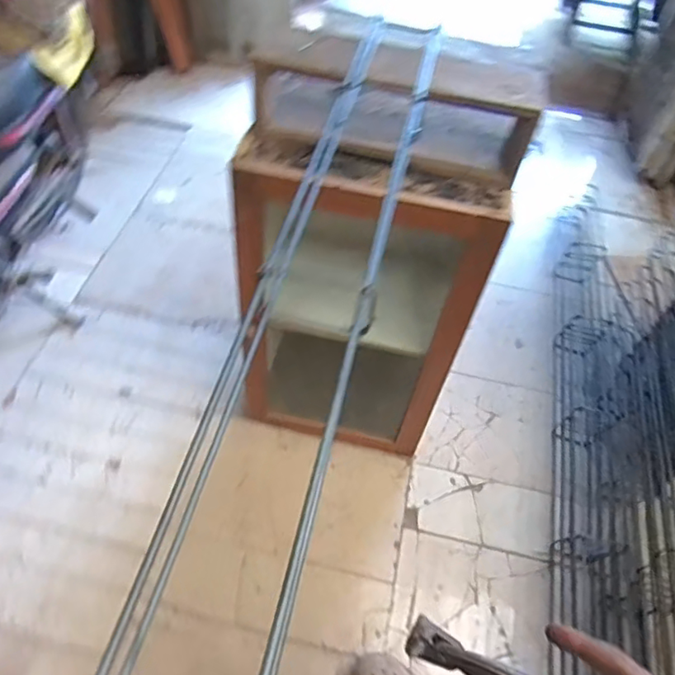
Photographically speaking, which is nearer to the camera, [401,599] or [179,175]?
[401,599]

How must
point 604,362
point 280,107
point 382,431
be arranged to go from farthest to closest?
point 604,362 > point 382,431 > point 280,107

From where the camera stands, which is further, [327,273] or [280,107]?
[327,273]

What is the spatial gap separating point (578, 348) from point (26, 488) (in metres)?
1.733

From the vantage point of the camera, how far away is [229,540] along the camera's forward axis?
4.889 ft

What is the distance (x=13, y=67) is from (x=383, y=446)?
147.4 centimetres

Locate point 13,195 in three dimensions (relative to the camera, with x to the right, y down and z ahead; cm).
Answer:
(-98.5, -43.3, 171.3)

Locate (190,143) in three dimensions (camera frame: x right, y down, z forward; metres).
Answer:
(-0.704, -0.925, 2.690)

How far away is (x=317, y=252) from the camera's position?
1543mm

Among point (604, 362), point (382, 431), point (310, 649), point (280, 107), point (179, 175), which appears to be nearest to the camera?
point (280, 107)

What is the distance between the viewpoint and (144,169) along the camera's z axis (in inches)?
98.20

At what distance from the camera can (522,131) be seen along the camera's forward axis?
0.923 meters

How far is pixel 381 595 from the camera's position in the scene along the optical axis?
1.431m

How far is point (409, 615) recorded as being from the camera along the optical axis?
1.387 m

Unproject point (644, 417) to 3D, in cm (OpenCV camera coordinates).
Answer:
(81.8, 21.3, 150.3)

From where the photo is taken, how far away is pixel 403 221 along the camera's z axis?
1.021 meters

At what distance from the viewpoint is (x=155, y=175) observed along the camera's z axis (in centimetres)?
243.4

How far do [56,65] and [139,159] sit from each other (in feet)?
3.030

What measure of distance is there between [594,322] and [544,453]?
1.681ft

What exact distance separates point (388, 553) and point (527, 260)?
1360 millimetres

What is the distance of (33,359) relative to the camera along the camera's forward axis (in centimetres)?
178.1

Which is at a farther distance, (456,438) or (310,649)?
(456,438)

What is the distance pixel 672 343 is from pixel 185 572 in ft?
4.535
